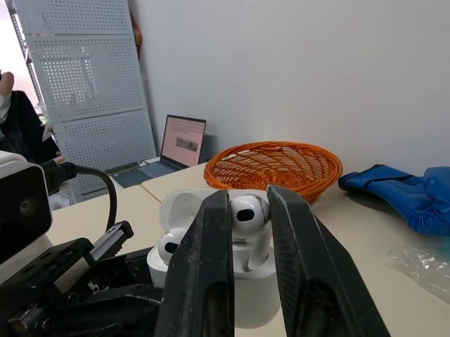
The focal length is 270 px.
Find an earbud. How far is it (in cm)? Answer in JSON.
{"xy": [172, 238], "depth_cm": 11.7}
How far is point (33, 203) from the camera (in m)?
0.140
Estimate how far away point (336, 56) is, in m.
0.601
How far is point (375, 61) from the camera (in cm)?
54.0
